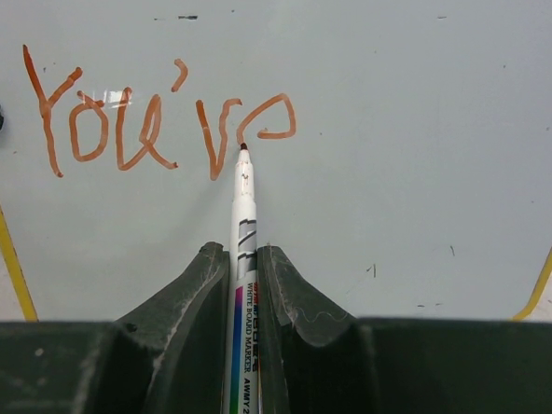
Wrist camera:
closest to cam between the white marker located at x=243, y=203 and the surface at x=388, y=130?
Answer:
The white marker located at x=243, y=203 sits closer.
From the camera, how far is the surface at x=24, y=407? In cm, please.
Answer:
Looks like 2.7 centimetres.
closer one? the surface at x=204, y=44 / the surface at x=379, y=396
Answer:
Going with the surface at x=379, y=396.
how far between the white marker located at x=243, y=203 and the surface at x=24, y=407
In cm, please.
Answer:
I'd say 12.8 centimetres.
